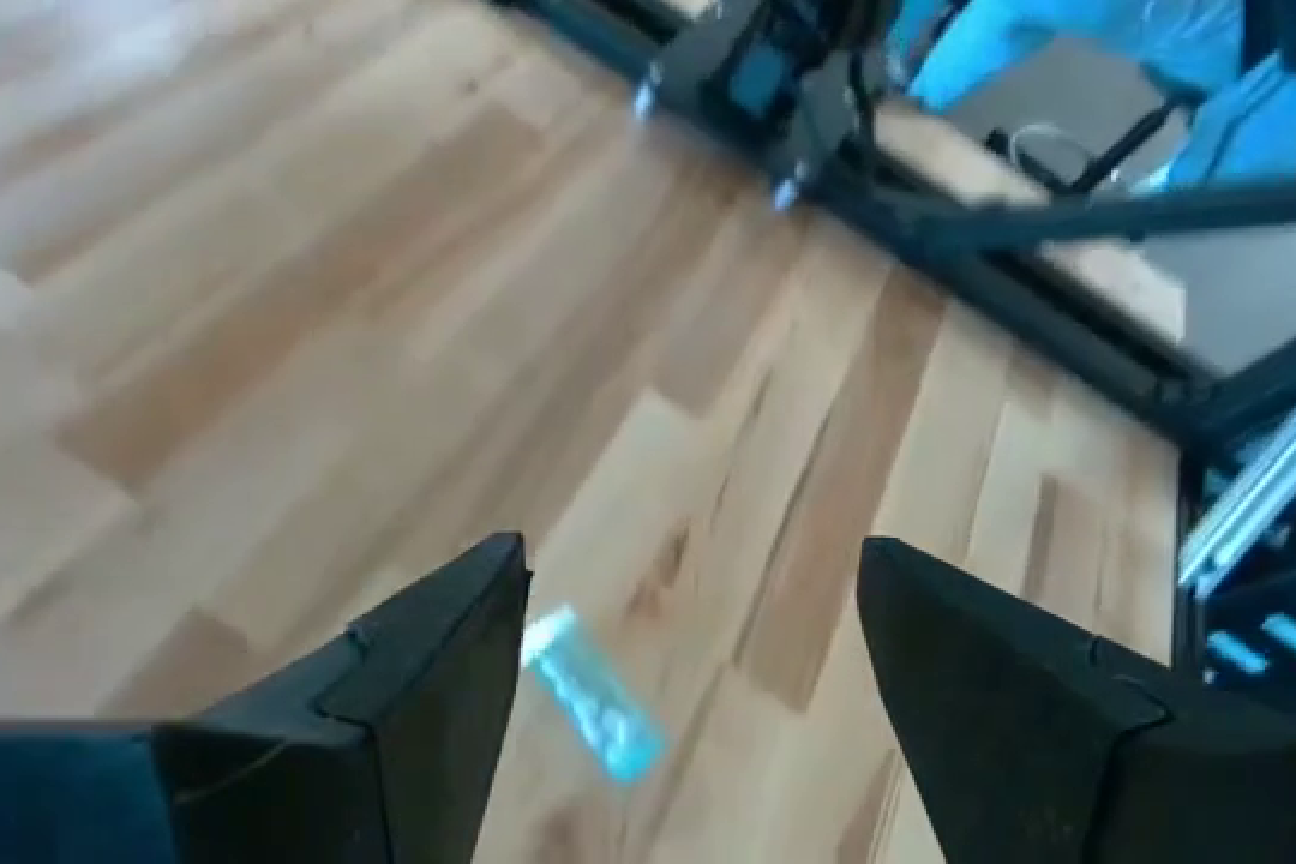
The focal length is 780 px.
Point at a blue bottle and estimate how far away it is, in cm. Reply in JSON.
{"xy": [565, 658], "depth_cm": 29.6}
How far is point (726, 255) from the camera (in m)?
0.45
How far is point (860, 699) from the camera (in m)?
0.33
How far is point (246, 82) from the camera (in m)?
0.39
